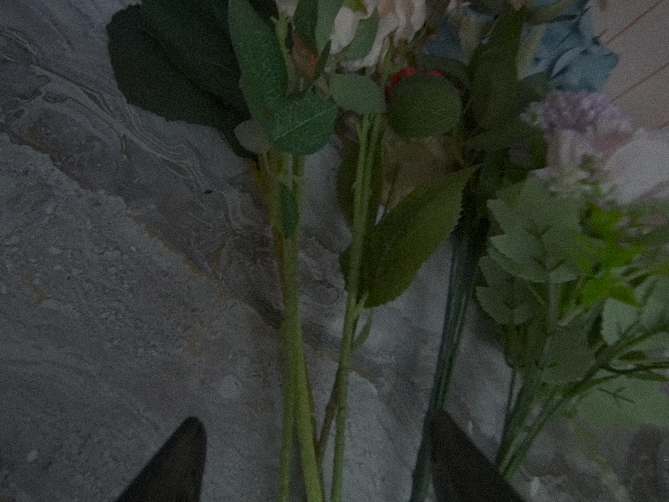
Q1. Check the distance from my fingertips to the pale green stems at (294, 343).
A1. 0.07 m

